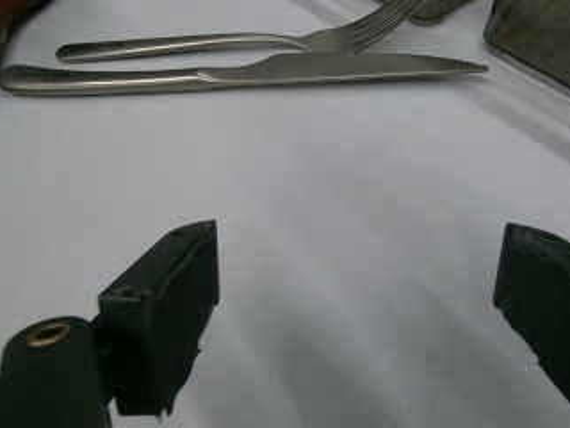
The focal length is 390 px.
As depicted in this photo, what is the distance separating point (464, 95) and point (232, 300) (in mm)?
127

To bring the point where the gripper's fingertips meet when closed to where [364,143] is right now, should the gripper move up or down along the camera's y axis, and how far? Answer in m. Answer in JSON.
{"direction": "up", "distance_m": 0.035}

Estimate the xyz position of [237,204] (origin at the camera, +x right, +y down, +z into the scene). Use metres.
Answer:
(-0.017, -0.004, 0.146)

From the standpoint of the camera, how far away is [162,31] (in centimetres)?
21.7

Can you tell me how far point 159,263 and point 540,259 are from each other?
7.5cm

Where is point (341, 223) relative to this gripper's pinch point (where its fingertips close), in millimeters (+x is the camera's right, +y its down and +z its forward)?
(1, -3, 22)

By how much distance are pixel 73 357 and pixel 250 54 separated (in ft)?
0.56

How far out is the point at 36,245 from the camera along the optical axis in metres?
0.15

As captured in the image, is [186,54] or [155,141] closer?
[155,141]

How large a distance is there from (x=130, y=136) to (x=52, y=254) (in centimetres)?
5.8

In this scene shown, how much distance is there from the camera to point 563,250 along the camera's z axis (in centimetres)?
7.2

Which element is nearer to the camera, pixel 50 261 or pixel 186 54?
pixel 50 261

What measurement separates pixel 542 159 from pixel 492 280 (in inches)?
2.25

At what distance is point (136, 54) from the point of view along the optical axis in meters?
0.20

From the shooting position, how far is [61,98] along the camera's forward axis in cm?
19.7

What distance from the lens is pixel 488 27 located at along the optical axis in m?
0.17

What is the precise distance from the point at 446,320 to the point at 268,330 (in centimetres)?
5.3

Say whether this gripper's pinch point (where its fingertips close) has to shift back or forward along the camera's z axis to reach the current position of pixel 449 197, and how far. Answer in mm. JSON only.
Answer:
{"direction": "forward", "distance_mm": 22}

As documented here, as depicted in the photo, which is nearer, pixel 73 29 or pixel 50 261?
pixel 50 261

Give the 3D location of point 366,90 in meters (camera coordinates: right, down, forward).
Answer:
(0.036, -0.055, 0.170)

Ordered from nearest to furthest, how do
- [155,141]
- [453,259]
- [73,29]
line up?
[453,259] < [155,141] < [73,29]

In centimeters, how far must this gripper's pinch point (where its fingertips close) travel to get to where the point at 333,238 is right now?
2.0

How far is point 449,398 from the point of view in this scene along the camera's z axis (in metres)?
0.10

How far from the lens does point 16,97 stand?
0.665 feet

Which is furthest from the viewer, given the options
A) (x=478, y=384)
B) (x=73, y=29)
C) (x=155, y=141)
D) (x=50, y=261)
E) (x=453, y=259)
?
(x=73, y=29)

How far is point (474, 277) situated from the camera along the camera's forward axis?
11.5 centimetres

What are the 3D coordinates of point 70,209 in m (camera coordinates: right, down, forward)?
(-0.082, -0.002, 0.157)
